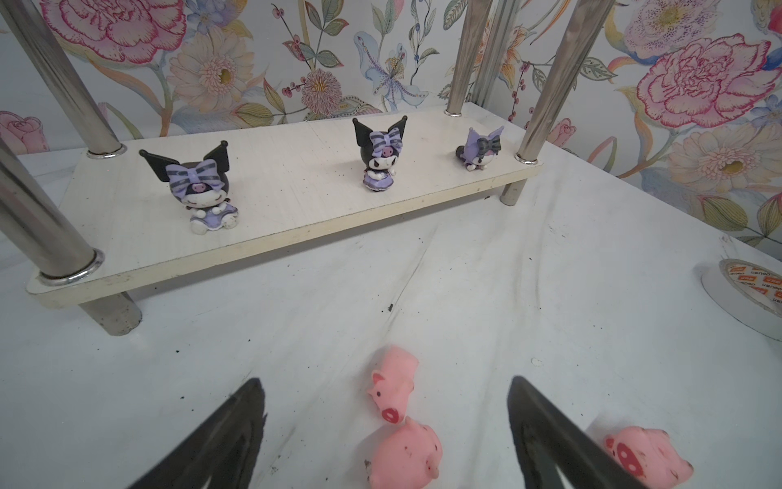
Which direction in the image, down or up, should the purple figurine seen at column 482, row 148 be moved toward the pink pig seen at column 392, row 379?
Answer:
down
State which side of the image the purple figurine seen at column 482, row 148 should be moved toward to align with the gripper.
Answer:
left
Out of reach or not: with a 10 centimeters straight-line reach from the fingertips, is the purple-white figurine seen at column 381, row 143 out of reach? Return a boolean.
Answer:
true
